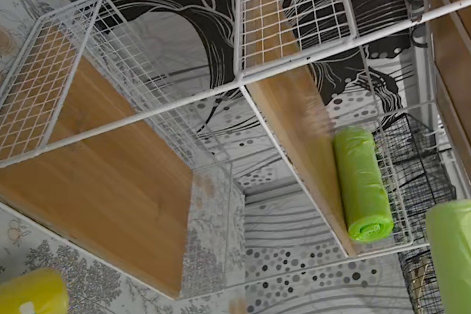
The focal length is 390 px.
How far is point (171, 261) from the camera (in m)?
0.518
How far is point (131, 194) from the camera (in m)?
0.474
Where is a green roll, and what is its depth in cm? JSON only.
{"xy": [369, 219], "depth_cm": 42.3}
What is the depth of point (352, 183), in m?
0.457
